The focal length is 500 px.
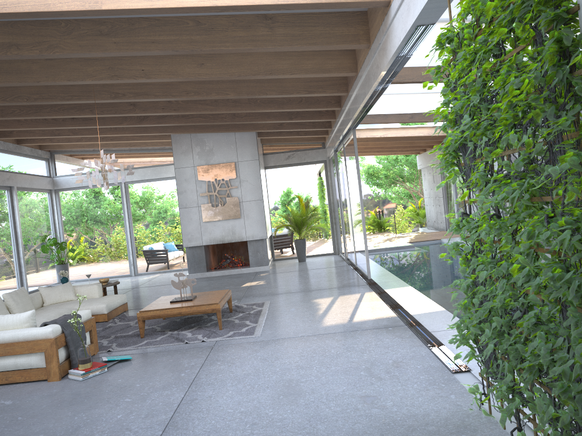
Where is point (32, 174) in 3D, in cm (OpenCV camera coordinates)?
(-684, -116, 1331)

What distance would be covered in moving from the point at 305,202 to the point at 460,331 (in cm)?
1114

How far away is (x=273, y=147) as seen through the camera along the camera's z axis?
14227mm

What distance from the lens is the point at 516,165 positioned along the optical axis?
84.7 inches

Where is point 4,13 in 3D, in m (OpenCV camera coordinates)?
(-2.52, -1.80, 4.44)

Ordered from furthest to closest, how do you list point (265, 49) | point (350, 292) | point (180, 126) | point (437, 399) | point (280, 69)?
point (180, 126) → point (350, 292) → point (280, 69) → point (265, 49) → point (437, 399)

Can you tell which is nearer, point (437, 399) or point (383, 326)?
point (437, 399)

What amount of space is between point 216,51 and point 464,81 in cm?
385

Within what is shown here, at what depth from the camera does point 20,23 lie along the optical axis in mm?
5602

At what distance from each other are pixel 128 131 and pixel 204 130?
5.75ft

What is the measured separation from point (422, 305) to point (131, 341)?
3.69m

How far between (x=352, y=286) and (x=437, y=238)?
26.2ft

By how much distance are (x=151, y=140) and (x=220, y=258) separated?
3.79m

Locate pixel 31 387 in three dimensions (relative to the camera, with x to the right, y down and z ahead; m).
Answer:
(-2.46, 1.61, 4.77)

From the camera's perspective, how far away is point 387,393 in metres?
3.70

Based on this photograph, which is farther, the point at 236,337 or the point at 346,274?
the point at 346,274

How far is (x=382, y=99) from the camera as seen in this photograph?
10978 millimetres

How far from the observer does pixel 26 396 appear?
452 cm

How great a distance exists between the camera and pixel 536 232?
197cm

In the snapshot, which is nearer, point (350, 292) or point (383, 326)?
point (383, 326)

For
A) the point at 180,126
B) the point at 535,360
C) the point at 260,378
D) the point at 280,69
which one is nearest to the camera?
the point at 535,360

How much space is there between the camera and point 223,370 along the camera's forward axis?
4.65m

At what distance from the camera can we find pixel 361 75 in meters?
6.44
